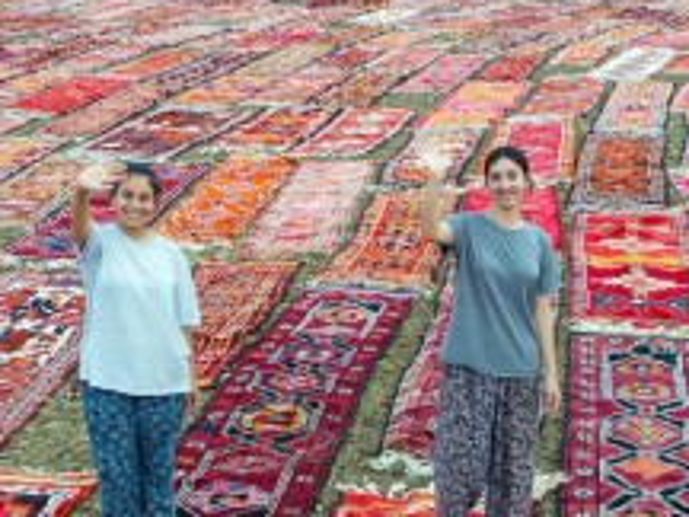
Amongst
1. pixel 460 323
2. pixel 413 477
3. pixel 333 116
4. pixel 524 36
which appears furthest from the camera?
pixel 524 36

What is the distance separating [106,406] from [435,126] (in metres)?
6.98

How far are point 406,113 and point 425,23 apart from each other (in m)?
5.18

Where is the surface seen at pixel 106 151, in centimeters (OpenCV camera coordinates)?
(-173, -77, 965)

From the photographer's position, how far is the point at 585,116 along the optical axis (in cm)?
1069

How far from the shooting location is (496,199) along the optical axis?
11.6 feet

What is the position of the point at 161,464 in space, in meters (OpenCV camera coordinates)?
(-0.54, 0.61, 3.82)

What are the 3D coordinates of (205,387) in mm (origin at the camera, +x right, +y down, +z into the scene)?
(-580, 549, 5435)

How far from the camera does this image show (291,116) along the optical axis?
1078cm

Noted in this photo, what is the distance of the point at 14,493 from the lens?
4.54 m

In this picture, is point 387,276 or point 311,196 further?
point 311,196

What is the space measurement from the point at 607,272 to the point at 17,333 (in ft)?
9.92

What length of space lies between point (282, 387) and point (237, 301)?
1.12 meters

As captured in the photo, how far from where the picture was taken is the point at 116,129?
34.1 feet

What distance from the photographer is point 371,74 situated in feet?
41.3

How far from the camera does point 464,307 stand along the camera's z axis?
359 cm

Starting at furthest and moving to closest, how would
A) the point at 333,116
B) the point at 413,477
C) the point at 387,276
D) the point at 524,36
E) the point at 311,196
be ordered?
the point at 524,36, the point at 333,116, the point at 311,196, the point at 387,276, the point at 413,477

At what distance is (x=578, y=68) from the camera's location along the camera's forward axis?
12.9m

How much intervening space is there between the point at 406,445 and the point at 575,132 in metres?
5.65

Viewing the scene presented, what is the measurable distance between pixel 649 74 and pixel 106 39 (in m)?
6.10

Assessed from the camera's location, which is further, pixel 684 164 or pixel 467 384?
pixel 684 164

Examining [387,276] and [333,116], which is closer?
[387,276]

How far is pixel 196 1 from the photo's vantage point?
59.8ft
